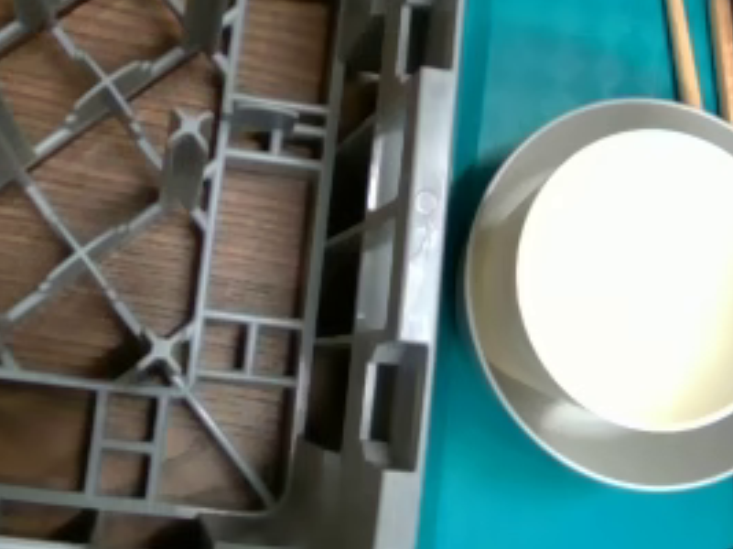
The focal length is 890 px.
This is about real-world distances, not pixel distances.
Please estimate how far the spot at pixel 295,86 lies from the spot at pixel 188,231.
It comes to 2.5 in.
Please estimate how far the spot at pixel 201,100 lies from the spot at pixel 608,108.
It comes to 5.2 in.
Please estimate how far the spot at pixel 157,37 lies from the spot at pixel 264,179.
It comes to 2.4 in.
